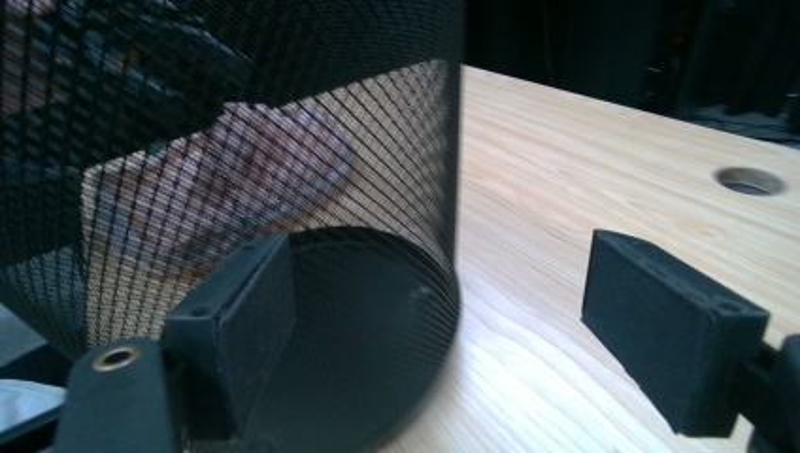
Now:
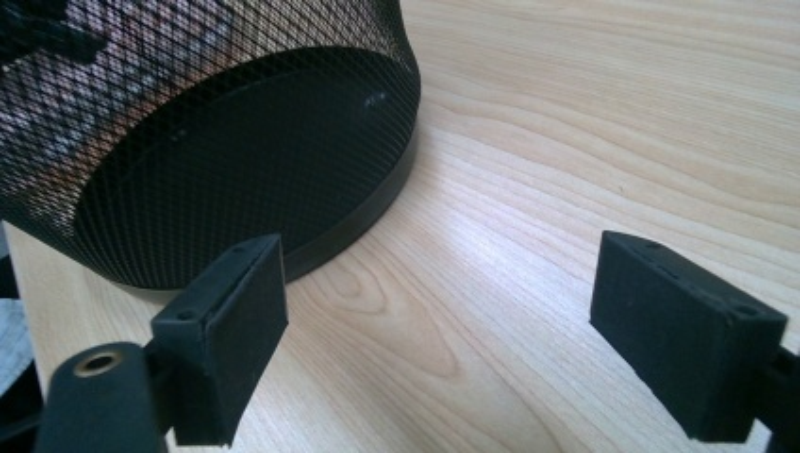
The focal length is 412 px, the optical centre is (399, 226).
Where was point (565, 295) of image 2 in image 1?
out of view
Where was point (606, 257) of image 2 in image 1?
on the gripper
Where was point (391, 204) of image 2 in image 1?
[420, 415]
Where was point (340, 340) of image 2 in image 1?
out of view
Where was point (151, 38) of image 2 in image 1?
moved
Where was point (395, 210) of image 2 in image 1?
[422, 422]
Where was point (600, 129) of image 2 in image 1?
[609, 380]
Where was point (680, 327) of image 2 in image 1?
on the gripper
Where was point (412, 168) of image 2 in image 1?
[442, 380]
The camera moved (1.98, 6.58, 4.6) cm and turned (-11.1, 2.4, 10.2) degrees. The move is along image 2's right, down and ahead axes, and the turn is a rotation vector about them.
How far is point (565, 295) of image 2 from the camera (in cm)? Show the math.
In image 1: out of view, so can't triangulate
Depth by eye ≈ 14.7 cm
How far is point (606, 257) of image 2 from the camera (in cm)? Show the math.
In image 1: it moves with the camera, so can't triangulate
Depth by eye ≈ 8.5 cm
